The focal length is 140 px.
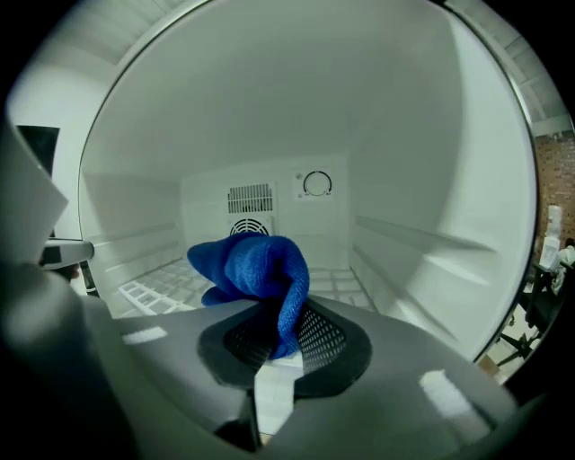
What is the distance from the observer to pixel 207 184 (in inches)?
9.63

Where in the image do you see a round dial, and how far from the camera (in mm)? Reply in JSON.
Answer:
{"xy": [317, 184], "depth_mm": 211}

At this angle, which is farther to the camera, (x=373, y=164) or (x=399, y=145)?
(x=373, y=164)

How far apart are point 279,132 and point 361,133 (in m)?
0.090

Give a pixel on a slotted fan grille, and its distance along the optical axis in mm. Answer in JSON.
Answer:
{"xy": [250, 199], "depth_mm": 236}

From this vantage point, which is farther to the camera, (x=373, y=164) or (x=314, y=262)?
(x=314, y=262)

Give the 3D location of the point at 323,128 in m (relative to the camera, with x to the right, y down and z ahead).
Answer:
(0.036, -0.106, 0.125)

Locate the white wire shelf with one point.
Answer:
(148,290)

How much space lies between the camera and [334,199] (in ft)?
0.689

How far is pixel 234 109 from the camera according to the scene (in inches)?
3.45

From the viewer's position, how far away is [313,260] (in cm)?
23.2

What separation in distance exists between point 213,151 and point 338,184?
7.64 inches

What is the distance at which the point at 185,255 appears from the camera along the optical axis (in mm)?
269

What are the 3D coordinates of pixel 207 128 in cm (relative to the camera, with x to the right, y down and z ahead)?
(-8.5, -10.1, 10.8)

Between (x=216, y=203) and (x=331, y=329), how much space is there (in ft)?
0.893

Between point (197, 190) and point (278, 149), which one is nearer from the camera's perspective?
point (278, 149)

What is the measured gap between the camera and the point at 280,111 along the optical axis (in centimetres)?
9.9

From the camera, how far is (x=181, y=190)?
255 millimetres

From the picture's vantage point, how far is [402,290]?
0.238 feet

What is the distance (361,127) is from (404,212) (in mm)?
99
